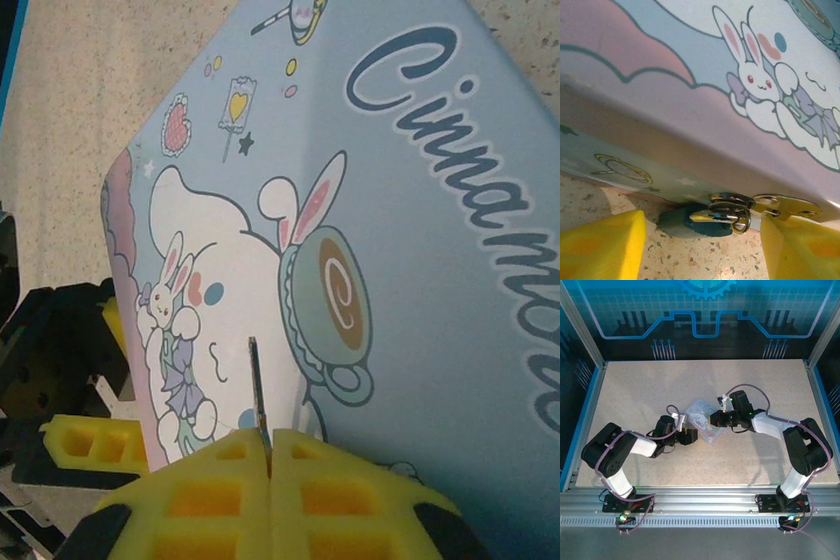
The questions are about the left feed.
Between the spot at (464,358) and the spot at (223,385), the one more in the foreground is the spot at (464,358).
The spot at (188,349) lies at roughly 12.4 cm from the camera.
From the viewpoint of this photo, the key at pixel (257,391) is 10.1 cm away.
